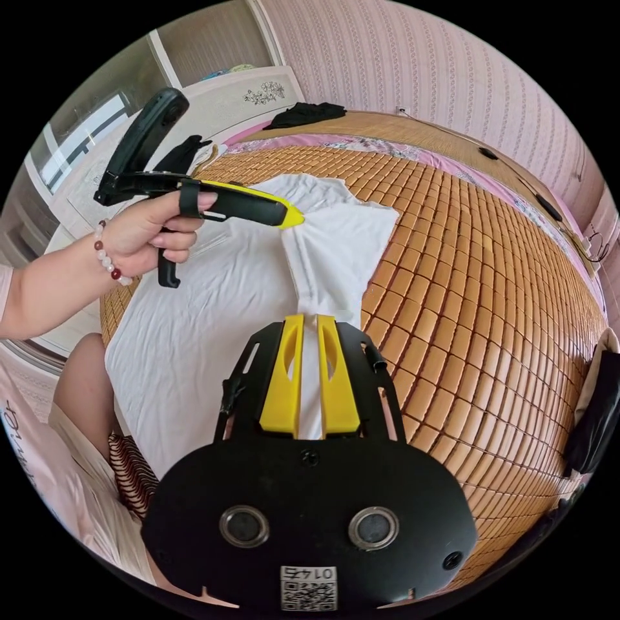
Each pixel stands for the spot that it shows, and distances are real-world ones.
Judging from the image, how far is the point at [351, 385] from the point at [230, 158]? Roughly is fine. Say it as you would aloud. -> One thousand nine millimetres.
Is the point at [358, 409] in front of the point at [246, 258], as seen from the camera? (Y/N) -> Y.
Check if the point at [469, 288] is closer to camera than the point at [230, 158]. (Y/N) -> Y.
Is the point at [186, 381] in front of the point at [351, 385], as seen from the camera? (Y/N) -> N.
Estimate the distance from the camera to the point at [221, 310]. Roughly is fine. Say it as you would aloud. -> Two hundred forty-five millimetres.
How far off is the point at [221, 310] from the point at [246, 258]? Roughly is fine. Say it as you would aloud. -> Ninety-five millimetres.
